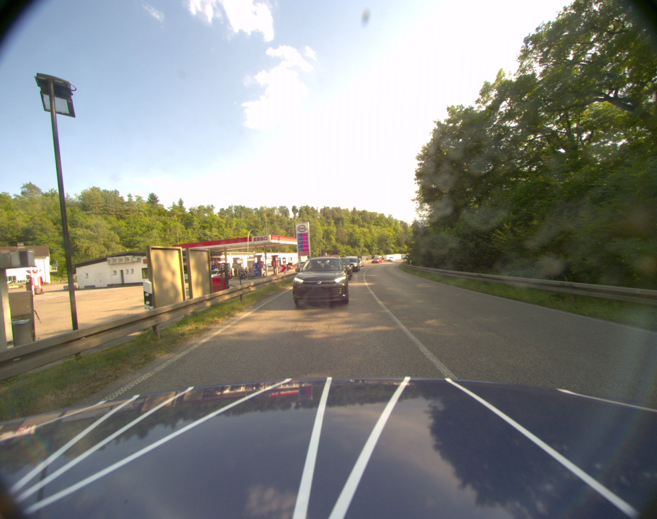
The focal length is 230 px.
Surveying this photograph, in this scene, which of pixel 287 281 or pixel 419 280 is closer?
pixel 287 281

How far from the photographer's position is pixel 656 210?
6.61 m

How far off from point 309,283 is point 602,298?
7376mm

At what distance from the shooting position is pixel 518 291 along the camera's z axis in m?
9.59

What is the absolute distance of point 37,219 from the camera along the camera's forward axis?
64.4 m

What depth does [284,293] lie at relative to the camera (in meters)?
11.6

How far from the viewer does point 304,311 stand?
7.41 m

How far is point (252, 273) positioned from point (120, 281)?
1962cm

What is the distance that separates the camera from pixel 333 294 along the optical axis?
721 cm

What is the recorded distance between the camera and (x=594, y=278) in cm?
836

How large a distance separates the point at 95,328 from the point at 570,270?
58.4 ft

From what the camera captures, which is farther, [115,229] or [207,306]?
[115,229]

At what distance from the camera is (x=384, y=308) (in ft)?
24.3

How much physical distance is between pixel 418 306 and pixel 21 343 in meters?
10.5

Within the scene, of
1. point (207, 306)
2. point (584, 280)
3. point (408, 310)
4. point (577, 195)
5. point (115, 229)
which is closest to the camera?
point (207, 306)

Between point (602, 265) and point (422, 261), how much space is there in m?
14.4

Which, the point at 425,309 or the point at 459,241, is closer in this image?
the point at 425,309

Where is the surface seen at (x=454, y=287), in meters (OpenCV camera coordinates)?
(6.65, 1.34, 12.35)

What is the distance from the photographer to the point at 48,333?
8335 millimetres

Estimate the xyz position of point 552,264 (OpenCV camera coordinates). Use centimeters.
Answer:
(842, 9, 872)

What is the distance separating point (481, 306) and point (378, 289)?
488 cm

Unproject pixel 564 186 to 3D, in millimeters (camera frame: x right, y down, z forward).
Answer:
(14927, -4823, 14662)

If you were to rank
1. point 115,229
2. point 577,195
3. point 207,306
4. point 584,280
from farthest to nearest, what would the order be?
point 115,229
point 577,195
point 584,280
point 207,306
